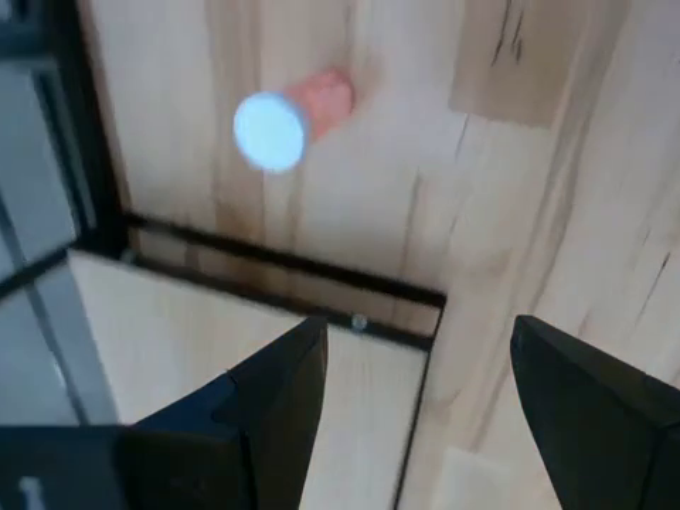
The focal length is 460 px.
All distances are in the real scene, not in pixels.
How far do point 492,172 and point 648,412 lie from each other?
0.154 meters

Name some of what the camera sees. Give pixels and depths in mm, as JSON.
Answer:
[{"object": "pink bottle", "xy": [291, 116], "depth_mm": 158}]

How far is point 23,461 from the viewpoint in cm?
3.8

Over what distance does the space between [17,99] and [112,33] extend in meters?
0.063

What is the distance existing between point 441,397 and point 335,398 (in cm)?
7.8

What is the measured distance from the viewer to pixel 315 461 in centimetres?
30.1

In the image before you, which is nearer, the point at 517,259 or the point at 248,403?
the point at 248,403

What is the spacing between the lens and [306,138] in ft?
0.538

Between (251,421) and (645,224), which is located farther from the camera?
(645,224)

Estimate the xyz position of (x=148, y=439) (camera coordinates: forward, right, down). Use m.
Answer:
(0.041, -0.017, 0.016)

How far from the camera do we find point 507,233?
8.36 inches

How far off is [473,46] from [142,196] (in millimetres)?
203

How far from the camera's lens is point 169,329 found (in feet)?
0.892

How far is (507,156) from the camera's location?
193mm

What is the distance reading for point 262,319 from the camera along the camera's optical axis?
0.784 feet

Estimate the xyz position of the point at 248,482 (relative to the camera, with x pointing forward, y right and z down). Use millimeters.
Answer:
(62, -12, 31)

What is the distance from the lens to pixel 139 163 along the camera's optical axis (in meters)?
0.265

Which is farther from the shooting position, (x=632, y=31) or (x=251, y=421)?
(x=632, y=31)
